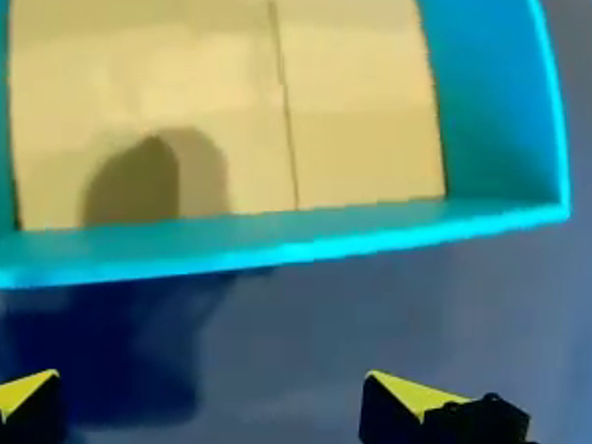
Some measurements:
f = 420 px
From where this photo was taken, how far away is the spot at 190,381 (cm)? Return JSON. -> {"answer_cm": 31.0}
I need the actual distance from the spot at 391,117 to the spot at 259,16, not the on-screen one. Use cm. Return JSON. -> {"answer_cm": 13.7}
I want to know how far the spot at 411,192 is from the camera. Use cm. Return JSON. -> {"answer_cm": 35.4}
Checking: how far is the spot at 259,273 from the spot at 411,192 (cm)? Return JSON. -> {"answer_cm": 14.8}
Which is at a greater distance from the camera, the spot at 139,170 or the spot at 456,253? Return JSON. -> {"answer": "spot at 456,253"}
In the actual world, the spot at 456,253 is how far from the spot at 139,170 (cm)? Return JSON. -> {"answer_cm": 29.3}
Find out if the spot at 391,117 is farther than 27 cm from the camera
Return JSON. -> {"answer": true}
What distance separates the spot at 259,273 from the camera (cm)? Return JSON. -> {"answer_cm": 32.0}
